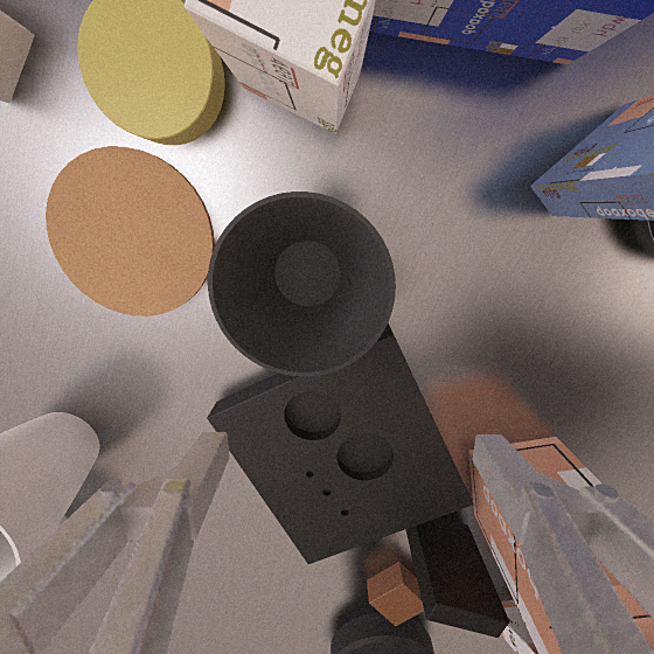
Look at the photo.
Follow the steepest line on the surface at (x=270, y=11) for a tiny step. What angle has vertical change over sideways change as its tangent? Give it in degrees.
0
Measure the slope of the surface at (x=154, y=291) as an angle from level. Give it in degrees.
0
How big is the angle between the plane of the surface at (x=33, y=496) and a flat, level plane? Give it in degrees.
84
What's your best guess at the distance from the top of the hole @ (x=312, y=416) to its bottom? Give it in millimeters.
9
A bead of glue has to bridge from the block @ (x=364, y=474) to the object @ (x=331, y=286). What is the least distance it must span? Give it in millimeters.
14
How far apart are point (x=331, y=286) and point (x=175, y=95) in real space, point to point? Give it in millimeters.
121
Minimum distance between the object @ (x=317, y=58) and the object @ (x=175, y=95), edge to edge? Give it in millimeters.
10
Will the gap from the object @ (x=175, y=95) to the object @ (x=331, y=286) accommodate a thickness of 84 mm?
no
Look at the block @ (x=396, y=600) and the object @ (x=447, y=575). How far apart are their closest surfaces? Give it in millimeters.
37
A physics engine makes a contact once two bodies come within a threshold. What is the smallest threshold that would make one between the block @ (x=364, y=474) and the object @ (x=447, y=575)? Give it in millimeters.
6
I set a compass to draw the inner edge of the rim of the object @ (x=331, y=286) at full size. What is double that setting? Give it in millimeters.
84
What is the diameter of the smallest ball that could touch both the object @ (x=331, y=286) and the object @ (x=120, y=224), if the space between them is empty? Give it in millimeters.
29
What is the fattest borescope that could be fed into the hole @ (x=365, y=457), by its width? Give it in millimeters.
36
